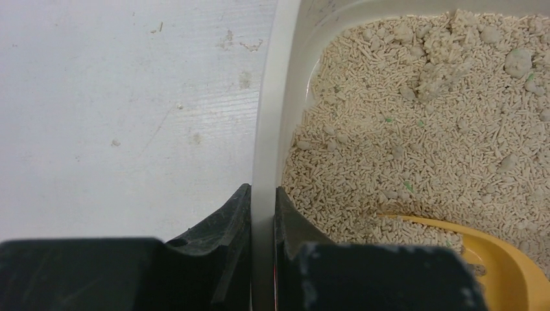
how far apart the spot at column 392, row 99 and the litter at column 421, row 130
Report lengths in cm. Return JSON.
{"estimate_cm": 3.2}
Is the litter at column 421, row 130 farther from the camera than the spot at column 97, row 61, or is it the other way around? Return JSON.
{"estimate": "spot at column 97, row 61"}
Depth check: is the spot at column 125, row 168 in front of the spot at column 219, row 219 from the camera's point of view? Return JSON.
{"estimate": false}
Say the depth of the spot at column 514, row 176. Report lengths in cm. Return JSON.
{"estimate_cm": 21.1}
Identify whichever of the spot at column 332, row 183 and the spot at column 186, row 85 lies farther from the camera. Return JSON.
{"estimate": "spot at column 186, row 85"}
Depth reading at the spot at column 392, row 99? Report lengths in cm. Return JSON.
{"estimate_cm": 21.0}
